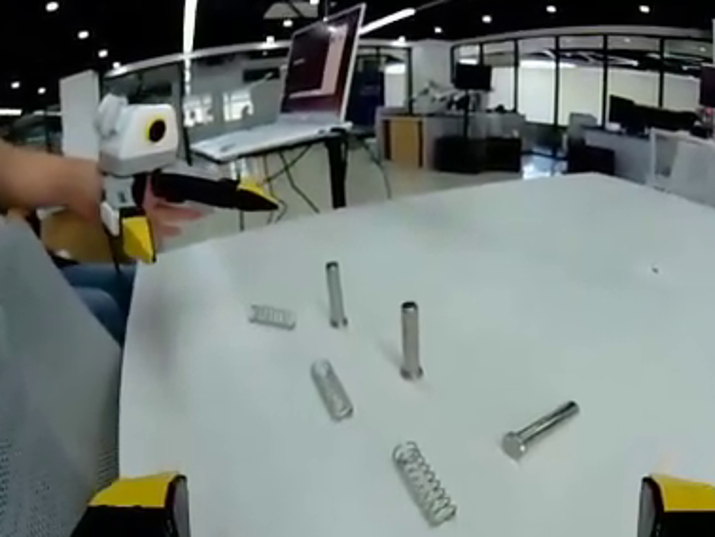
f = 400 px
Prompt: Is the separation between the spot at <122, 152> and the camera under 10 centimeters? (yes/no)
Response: no

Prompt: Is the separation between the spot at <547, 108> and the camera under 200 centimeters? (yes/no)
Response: no

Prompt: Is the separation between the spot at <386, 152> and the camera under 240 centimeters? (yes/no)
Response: no

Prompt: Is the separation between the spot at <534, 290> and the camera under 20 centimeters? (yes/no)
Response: no

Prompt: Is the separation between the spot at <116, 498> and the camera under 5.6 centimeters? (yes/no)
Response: no

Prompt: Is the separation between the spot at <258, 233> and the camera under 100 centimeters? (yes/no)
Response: yes

